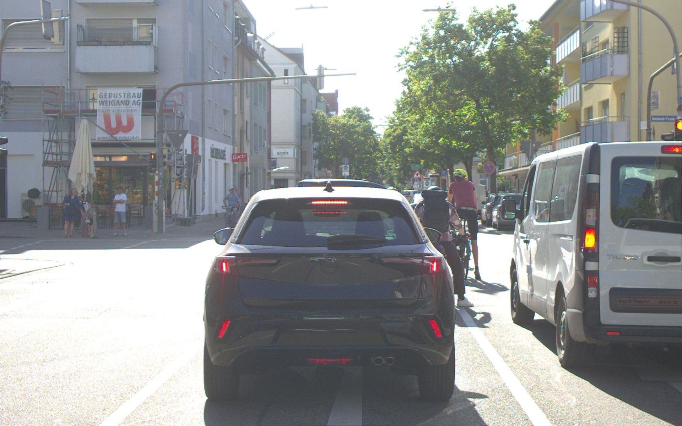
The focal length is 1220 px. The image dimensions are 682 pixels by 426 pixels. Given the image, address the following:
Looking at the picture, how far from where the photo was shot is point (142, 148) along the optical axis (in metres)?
50.8

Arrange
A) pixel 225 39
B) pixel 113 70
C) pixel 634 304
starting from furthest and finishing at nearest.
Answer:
pixel 225 39
pixel 113 70
pixel 634 304

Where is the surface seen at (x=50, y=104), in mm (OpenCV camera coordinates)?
(-12152, -4352, 51252)

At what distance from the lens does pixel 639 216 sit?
983 cm

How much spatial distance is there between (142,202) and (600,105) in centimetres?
2468

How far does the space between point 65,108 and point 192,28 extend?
632cm

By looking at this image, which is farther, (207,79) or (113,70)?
(207,79)

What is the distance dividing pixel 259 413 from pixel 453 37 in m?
51.6

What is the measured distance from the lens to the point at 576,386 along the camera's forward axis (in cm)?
960

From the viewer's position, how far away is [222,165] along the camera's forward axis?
194ft

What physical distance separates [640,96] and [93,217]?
2290 centimetres

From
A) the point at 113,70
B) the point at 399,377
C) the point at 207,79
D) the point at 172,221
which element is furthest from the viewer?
the point at 207,79

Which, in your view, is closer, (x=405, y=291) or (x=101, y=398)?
(x=405, y=291)

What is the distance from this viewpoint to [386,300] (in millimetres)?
8155

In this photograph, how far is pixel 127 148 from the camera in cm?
5089

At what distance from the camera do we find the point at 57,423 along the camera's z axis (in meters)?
8.01

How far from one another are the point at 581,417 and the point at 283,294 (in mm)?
2184

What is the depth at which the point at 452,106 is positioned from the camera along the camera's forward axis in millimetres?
61998

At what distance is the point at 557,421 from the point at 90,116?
43.4m

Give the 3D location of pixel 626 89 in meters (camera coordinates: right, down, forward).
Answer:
(12.67, -5.24, 53.69)

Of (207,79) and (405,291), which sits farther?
(207,79)

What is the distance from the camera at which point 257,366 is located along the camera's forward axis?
8149 mm

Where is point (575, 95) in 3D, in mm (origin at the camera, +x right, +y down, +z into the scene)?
(13282, -6309, 68094)
